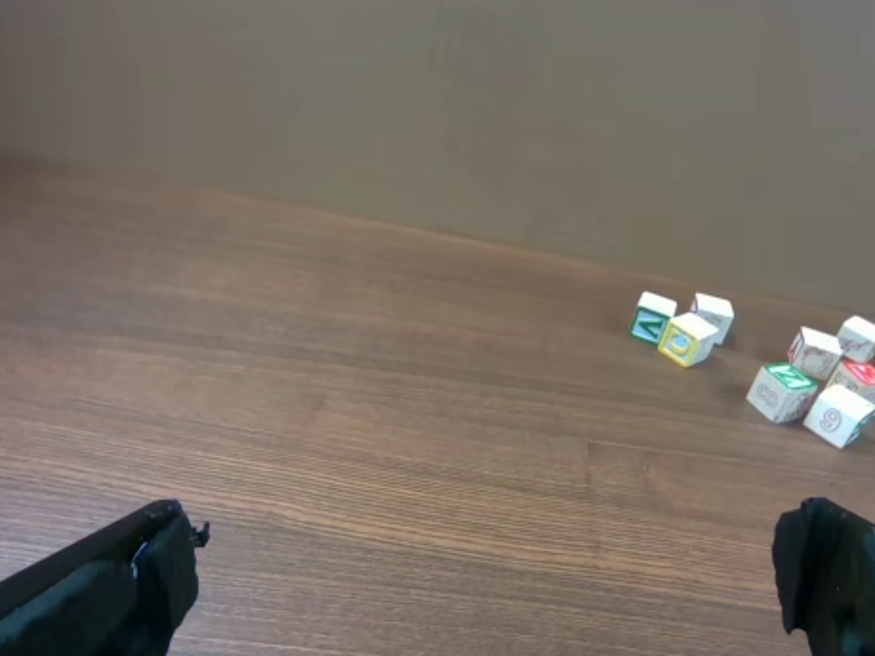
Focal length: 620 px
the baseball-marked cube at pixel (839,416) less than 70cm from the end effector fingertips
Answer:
Yep.
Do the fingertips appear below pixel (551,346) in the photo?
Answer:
Yep.
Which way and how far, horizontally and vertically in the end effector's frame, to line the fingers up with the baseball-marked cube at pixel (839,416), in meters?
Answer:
Move the gripper 0.240m to the right and 0.181m down.
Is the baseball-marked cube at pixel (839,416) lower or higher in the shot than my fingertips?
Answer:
In the shot, the baseball-marked cube at pixel (839,416) appears higher than the fingertips.
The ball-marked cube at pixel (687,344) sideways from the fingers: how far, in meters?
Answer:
Estimate: 0.150m to the right.
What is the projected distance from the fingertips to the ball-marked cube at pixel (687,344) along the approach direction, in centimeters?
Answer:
Around 35.7cm to go.
